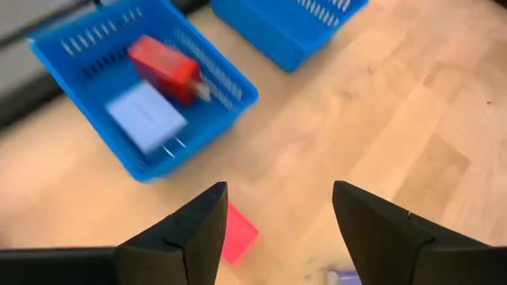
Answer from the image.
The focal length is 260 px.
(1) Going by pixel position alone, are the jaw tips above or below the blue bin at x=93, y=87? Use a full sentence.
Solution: The jaw tips appear below the blue bin at x=93, y=87 in the image.
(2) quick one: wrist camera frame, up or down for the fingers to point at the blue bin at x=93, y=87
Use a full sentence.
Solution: As shown by the wrist cam, the gripper reaches the blue bin at x=93, y=87 in aim by moving up.
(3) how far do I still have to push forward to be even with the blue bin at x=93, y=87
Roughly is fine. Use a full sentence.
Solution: Ignoring sideways offset, the blue bin at x=93, y=87 is ahead of the fingertips along the gripper's axis by 15cm.
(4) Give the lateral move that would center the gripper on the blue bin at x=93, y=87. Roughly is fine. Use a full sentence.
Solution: To line the gripper up with the blue bin at x=93, y=87, it needs to move 17cm to the left.
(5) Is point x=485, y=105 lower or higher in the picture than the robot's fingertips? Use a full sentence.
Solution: In the picture, point x=485, y=105 appears higher than the robot's fingertips.
